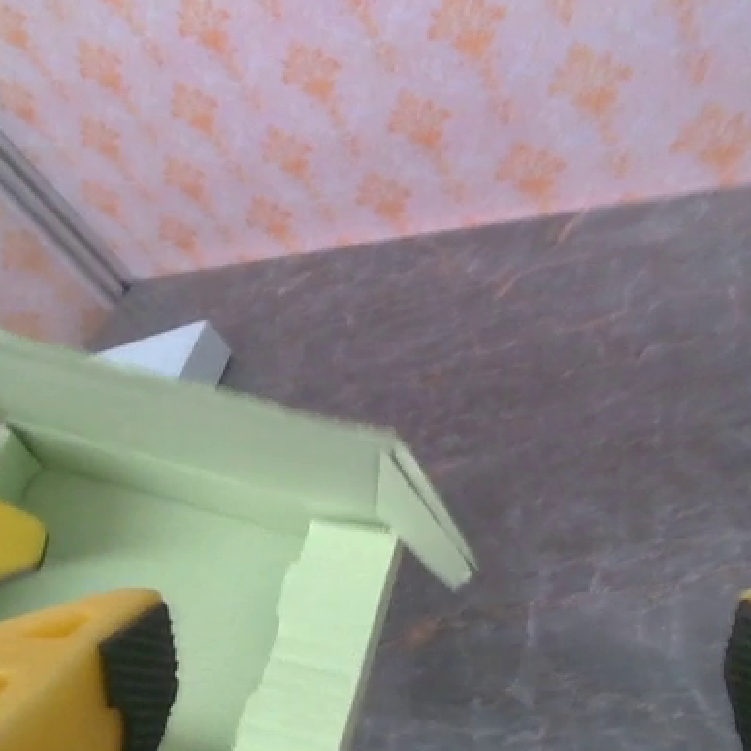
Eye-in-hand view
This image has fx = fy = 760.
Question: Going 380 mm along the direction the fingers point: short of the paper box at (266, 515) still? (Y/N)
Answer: N.

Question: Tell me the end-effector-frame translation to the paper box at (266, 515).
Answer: 2.8 in to the left, 4.6 in down, 6.5 in forward.

